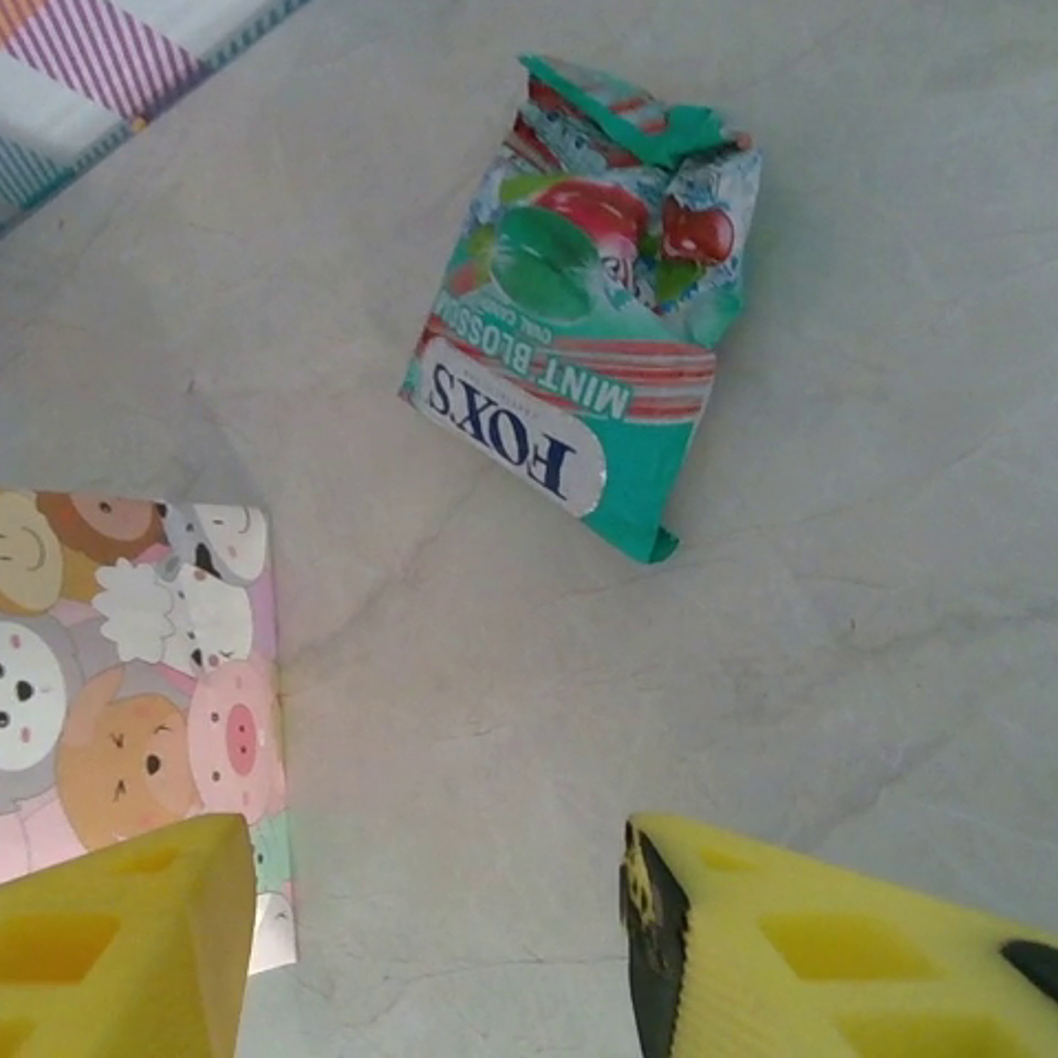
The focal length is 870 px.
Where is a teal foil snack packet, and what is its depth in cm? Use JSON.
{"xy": [587, 303], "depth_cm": 26.1}
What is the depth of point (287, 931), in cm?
37.8
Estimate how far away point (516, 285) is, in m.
0.278
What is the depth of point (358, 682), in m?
0.373
